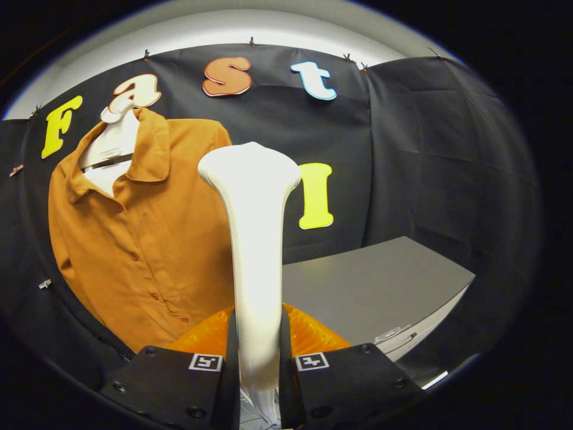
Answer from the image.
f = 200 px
> Say the depth of the spot at (144, 251). (in inches) Return JSON.
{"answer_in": 9.6}
> Quick one: depth of the spot at (271, 235) in inches? Return JSON.
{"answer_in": 4.9}
> farther from camera: the spot at (314, 98) than the spot at (364, 169)? Return JSON.
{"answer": false}
> how far apart the spot at (364, 169) and the spot at (271, 235)
(in inches) Return JSON.
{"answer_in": 34.9}
> From this vantage point, how far off is the spot at (267, 111) in inches? Return JSON.
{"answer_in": 25.5}
> How much distance separates the camera from the spot at (396, 113) in inches? Return JSON.
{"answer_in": 28.7}
> what depth is the spot at (392, 203) at
(in inches) Return JSON.
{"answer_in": 34.3}
